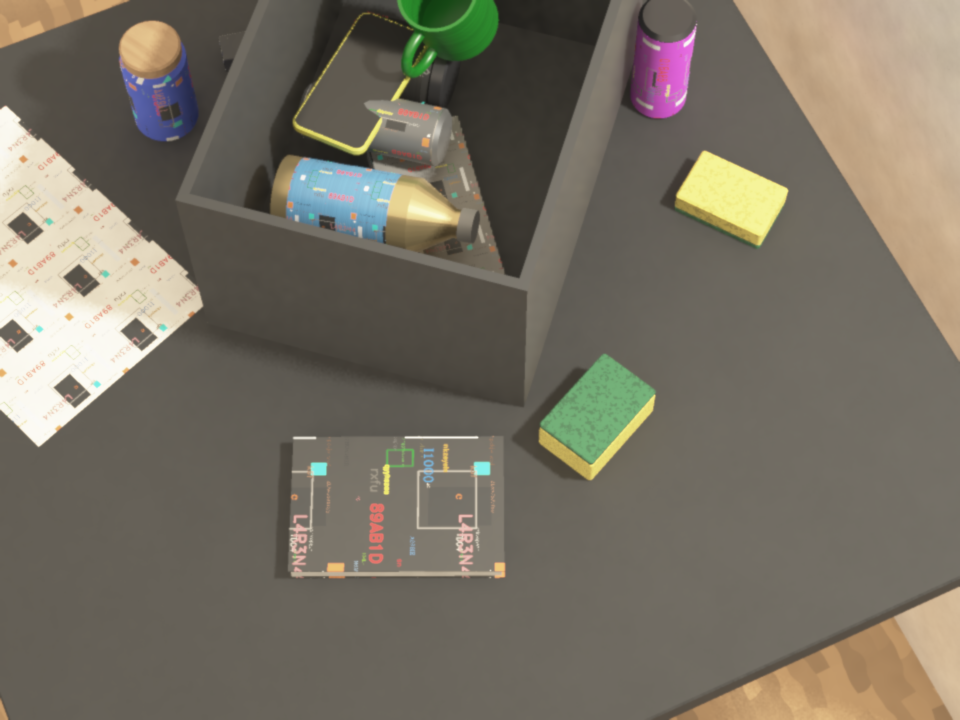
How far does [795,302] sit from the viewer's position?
195.7cm

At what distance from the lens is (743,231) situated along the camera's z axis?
1.967m

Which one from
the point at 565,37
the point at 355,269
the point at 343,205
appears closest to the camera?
the point at 355,269

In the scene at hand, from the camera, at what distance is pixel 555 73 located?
6.780 ft

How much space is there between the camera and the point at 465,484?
186.2 cm

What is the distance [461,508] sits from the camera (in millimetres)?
1852

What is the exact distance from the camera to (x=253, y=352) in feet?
6.358

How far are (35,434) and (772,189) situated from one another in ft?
2.316

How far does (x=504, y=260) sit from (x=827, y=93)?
1.425 feet

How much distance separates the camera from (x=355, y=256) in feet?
5.738

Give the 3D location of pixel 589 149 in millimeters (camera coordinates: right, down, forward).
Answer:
(97, -186, 1893)

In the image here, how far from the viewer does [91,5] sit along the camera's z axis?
3054 millimetres

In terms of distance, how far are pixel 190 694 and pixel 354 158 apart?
0.539 m

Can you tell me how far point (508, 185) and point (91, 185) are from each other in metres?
0.393

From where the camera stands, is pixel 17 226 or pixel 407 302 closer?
pixel 407 302

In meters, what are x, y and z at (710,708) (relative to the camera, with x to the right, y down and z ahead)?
(0.279, 0.421, 2.588)
